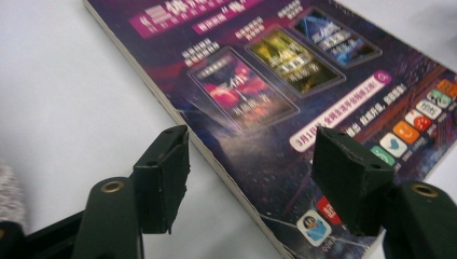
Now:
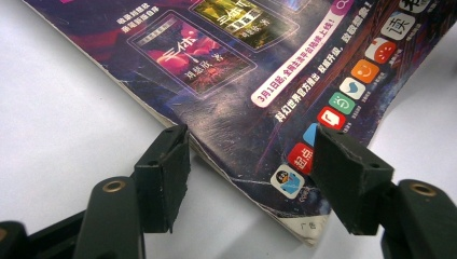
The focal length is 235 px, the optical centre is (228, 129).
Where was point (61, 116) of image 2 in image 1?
hidden
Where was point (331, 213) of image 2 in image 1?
hidden
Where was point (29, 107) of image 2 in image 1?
[137, 134]
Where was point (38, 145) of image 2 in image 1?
hidden
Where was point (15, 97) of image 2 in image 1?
[125, 125]
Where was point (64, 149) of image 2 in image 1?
hidden
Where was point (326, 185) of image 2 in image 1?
on the gripper
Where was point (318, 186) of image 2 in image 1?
on the gripper
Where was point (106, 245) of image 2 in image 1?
on the gripper
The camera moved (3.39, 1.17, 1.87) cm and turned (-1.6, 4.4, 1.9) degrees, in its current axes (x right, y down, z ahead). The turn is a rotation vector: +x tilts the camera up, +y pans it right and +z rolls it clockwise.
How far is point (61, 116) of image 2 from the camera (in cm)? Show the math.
In image 1: hidden, so can't triangulate
Depth ~ 11.3 cm
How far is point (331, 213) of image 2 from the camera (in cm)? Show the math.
In image 1: hidden, so can't triangulate
Depth ~ 9.9 cm
